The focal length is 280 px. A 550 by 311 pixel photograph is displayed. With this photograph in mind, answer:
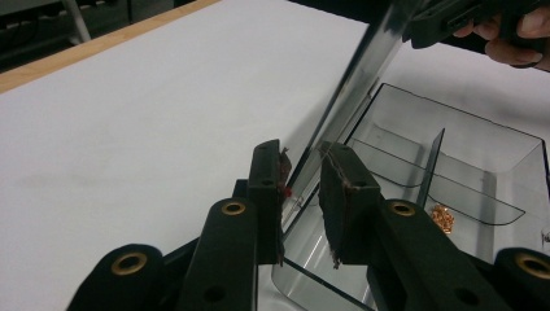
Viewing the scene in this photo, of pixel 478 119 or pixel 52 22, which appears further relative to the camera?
pixel 52 22

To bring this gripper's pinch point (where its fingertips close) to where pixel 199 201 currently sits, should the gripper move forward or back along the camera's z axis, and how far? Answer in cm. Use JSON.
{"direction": "forward", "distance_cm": 8.5}

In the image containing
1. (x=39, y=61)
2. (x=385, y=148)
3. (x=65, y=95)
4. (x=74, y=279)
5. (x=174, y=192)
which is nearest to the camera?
(x=74, y=279)

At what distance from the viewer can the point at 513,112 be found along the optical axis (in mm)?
305

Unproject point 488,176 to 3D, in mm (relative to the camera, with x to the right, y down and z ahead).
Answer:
(177, 17, 232)

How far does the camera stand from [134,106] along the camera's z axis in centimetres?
26.5

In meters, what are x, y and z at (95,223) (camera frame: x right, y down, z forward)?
(-0.117, 0.044, 0.181)

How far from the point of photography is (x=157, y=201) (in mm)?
196

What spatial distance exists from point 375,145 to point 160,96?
21.2 centimetres

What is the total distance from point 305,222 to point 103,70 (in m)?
0.274

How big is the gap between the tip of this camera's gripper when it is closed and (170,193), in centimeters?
12.3

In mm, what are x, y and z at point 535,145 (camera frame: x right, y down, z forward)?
(190, -7, 204)

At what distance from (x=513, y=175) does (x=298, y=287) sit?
0.653 ft

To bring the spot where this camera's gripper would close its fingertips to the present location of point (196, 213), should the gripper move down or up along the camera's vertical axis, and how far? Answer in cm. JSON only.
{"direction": "down", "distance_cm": 3.2}

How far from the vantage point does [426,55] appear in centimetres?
38.7

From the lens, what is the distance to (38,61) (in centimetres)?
33.7

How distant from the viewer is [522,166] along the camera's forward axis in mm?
211

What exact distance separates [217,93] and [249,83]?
3.9 centimetres

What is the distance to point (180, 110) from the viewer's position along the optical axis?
0.266 metres

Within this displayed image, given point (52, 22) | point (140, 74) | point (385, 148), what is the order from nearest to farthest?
point (385, 148), point (140, 74), point (52, 22)

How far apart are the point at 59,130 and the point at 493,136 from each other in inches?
13.95

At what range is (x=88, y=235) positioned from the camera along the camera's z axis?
6.91 inches

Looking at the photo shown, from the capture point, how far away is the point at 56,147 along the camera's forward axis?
0.224m

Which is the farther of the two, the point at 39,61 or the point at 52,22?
the point at 52,22

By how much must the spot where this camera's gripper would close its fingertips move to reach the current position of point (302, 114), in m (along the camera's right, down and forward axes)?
(0.017, -0.048, 0.161)

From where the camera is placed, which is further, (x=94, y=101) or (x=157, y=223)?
(x=94, y=101)

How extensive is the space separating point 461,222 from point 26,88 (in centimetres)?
39.9
